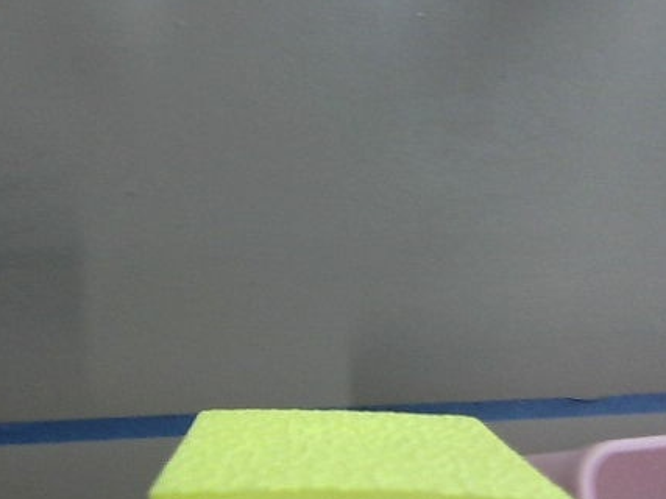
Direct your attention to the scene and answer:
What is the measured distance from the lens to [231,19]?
0.38m

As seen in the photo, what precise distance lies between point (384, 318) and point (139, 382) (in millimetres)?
119

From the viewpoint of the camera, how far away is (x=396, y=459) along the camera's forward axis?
0.14 m

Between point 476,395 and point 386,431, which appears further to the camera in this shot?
point 476,395

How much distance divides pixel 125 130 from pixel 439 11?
181 millimetres

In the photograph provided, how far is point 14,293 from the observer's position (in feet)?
1.03

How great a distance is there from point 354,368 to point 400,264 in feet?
0.19

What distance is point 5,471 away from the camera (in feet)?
0.97

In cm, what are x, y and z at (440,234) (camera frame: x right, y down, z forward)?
(5.4, -0.7, 36.8)

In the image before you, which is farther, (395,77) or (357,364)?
(395,77)

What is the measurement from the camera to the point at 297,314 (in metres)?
0.34

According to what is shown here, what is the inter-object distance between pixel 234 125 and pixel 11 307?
136 millimetres

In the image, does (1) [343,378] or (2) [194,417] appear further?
(1) [343,378]

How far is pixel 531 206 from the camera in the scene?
1.258 ft

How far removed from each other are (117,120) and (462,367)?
0.20m

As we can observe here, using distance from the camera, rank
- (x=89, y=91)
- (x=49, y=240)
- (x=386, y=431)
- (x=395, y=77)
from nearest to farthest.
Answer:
(x=386, y=431), (x=49, y=240), (x=89, y=91), (x=395, y=77)

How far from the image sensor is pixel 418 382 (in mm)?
345

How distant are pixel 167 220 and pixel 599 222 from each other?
0.22m

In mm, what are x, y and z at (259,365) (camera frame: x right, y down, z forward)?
(-34, 54, 331)

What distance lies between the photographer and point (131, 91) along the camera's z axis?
35.3cm

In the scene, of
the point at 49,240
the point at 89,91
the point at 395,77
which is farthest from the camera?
the point at 395,77

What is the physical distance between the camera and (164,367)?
0.32 meters

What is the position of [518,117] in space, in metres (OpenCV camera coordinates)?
(0.098, -0.069, 0.396)
